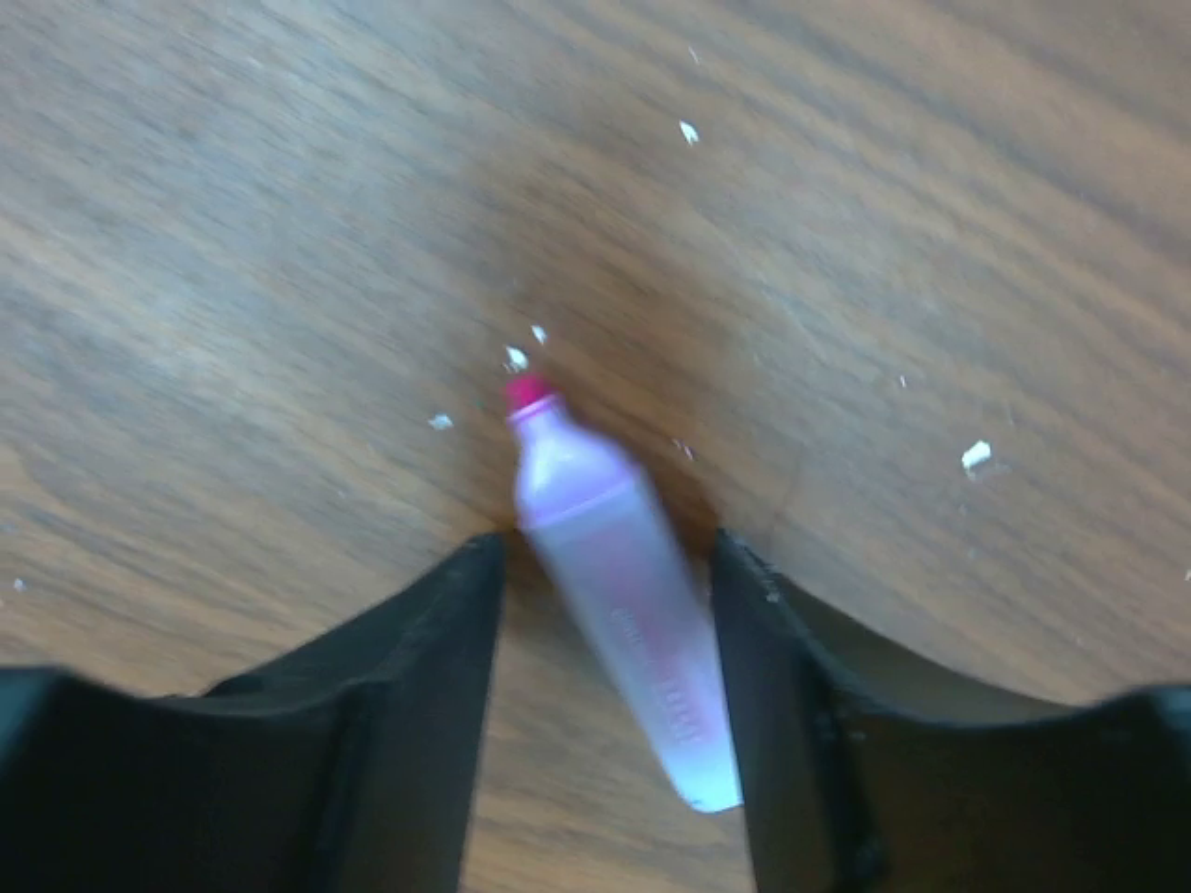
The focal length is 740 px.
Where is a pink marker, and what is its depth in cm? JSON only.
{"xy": [592, 521], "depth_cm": 14.0}
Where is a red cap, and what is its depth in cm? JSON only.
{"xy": [531, 389], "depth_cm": 14.2}
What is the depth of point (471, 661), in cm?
11.8
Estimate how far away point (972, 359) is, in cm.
14.2
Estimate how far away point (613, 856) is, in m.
0.179
